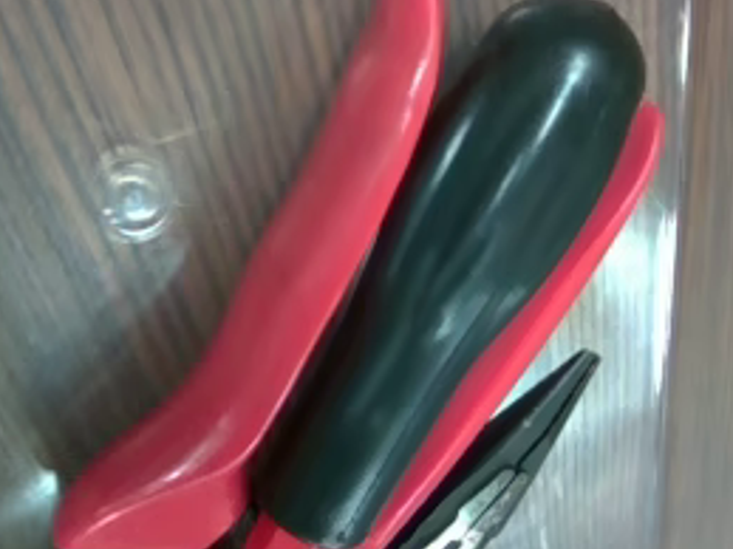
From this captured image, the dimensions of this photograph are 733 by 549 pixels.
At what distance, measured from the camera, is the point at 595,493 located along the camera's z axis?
0.19 m

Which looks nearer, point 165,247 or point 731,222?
point 165,247

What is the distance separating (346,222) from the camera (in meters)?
0.11

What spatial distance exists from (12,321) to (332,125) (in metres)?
0.05

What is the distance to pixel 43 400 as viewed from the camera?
133 mm

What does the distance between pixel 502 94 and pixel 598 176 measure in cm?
1.7

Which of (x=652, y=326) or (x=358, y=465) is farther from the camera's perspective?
(x=652, y=326)

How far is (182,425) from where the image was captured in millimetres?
121

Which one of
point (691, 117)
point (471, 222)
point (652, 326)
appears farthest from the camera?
point (652, 326)

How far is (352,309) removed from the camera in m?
0.12

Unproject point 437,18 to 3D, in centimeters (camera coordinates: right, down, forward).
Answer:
(0.8, -2.9, 10.6)

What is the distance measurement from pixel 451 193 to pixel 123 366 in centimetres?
5.6

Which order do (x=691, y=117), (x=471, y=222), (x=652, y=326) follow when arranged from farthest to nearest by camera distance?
1. (x=652, y=326)
2. (x=691, y=117)
3. (x=471, y=222)

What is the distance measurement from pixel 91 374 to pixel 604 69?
0.08 m

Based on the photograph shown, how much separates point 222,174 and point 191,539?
0.05 m

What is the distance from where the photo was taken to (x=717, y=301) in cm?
17.4

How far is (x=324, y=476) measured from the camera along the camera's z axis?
0.394 ft

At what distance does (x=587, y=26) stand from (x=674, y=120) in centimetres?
4.6

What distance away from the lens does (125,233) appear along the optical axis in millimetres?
124

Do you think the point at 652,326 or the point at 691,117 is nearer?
the point at 691,117

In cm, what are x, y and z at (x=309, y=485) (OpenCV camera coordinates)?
(-0.8, 2.8, 12.1)

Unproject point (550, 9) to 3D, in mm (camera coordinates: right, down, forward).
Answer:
(20, -30, 109)

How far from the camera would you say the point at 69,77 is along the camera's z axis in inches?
4.33
